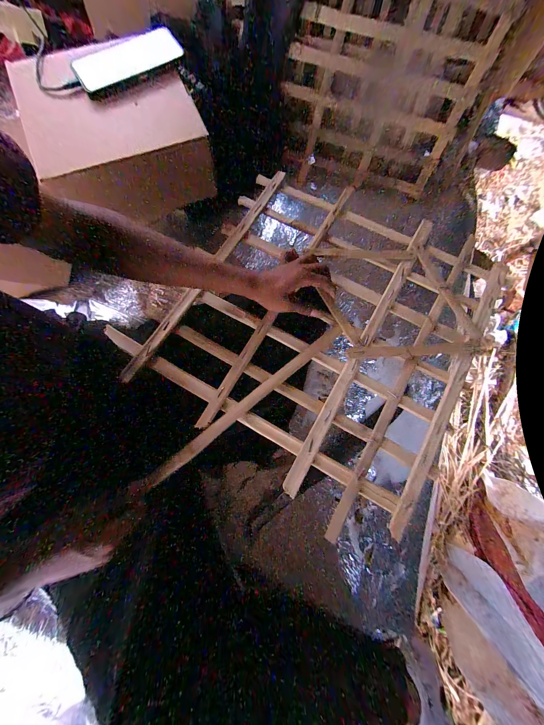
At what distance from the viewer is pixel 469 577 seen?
2.448 ft

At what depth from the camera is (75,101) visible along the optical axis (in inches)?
15.26

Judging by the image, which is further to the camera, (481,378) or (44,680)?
(481,378)

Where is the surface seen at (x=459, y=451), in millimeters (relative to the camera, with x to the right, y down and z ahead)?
(739, 349, 942)

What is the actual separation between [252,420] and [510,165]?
2052 mm

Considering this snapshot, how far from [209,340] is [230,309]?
6.3 cm

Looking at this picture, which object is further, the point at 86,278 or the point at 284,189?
the point at 86,278

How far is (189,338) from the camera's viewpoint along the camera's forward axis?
384mm

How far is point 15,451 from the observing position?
291 millimetres

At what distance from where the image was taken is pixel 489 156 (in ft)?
2.04

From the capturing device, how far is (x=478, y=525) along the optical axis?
82.6 centimetres

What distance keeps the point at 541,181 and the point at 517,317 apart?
89.3 cm

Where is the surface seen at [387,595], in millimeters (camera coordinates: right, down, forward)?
(202, 406, 417)

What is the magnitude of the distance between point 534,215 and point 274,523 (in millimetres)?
1936

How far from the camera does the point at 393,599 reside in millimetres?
418

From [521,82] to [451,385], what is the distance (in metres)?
0.85

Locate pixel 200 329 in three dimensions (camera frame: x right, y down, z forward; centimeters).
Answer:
(-11.7, -5.4, 39.0)

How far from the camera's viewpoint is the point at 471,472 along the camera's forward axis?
907 mm

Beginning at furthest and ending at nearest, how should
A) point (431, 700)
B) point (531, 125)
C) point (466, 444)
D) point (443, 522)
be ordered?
point (531, 125) > point (466, 444) > point (443, 522) > point (431, 700)

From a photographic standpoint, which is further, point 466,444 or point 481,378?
point 481,378

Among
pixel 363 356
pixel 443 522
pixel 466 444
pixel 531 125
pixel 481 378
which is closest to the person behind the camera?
pixel 363 356

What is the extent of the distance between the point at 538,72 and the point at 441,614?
5.261ft

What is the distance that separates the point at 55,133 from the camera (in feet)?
1.38
